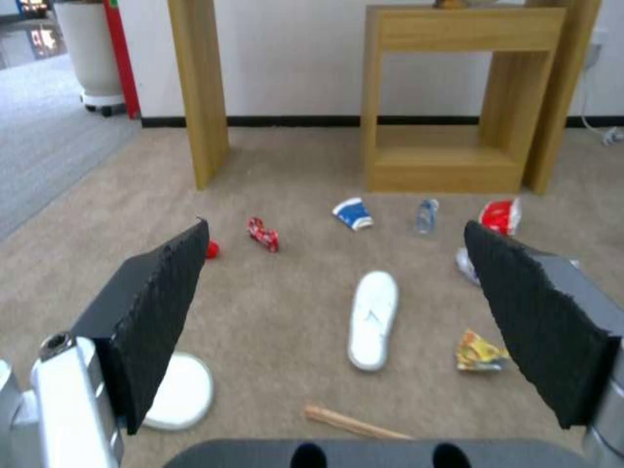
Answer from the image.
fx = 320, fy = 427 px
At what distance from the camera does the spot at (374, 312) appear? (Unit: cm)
Somewhere near 73.9 cm.
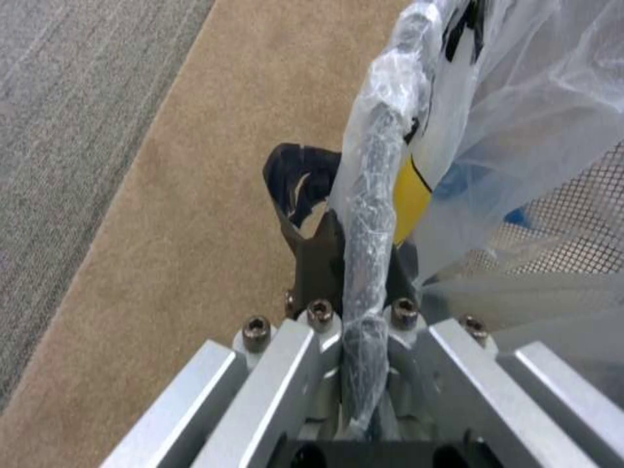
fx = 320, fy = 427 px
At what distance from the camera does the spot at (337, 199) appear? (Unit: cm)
Somewhere near 12.8 cm.
